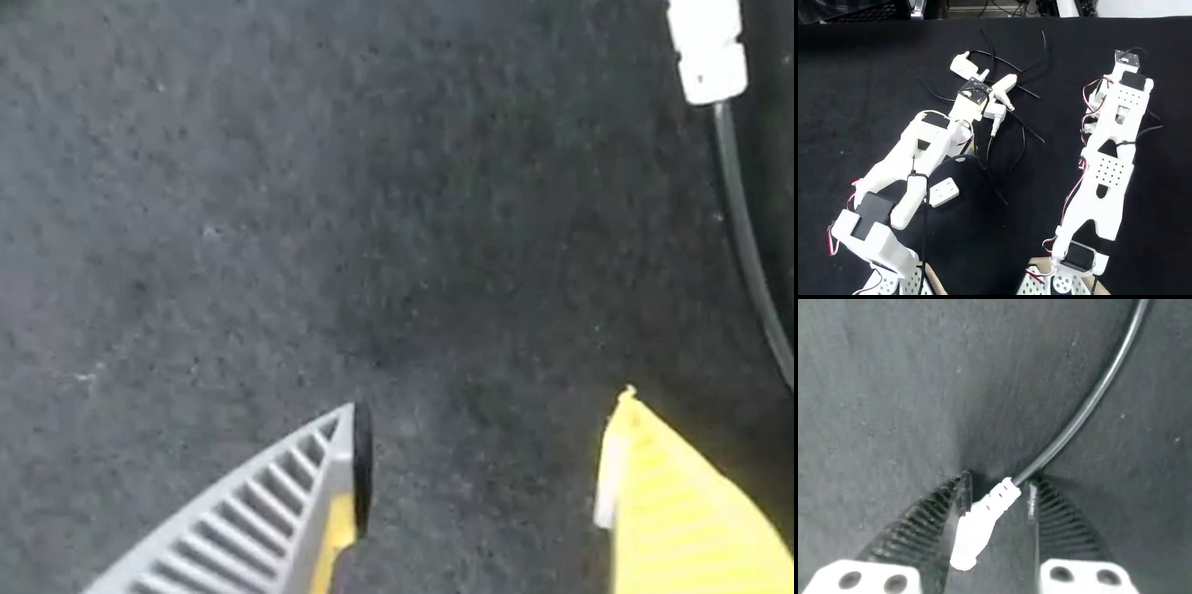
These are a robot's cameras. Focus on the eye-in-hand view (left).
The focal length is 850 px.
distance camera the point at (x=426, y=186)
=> 5.1 in
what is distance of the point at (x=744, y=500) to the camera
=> 4.0 in
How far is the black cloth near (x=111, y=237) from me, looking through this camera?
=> 5.4 in
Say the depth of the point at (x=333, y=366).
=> 5.4 in
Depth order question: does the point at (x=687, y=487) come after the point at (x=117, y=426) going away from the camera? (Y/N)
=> N
